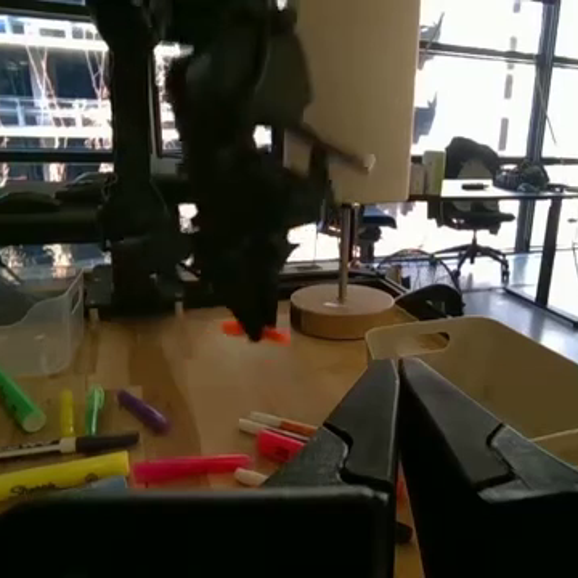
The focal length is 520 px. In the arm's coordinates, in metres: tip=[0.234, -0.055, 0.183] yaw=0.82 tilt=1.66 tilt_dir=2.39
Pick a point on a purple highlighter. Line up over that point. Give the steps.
Purple highlighter: pixel (134, 403)
Where the gripper would land: below the picture
Gap right in the picture ~ -0.207 m
Gap up in the picture ~ 0.321 m
Picture right, in the arm's axes = (cos(yaw), sin(yaw)) = (cos(0.82), sin(0.82)) = (0.682, 0.731)
Picture up, in the arm's axes = (-sin(yaw), cos(yaw)) = (-0.731, 0.682)
Move = gap right * picture right + gap up * picture up = -0.207 * (0.682, 0.731) + 0.321 * (-0.731, 0.682) = (-0.376, 0.068) m
Goal = tip + move = (0.234, -0.055) + (-0.376, 0.068) = (-0.142, 0.013) m
Distance to move = sqrt((-0.376)**2 + 0.068**2) = 0.382 m
Lined up before moving (within 0.02 m)? 0.382 >= 0.02, so no
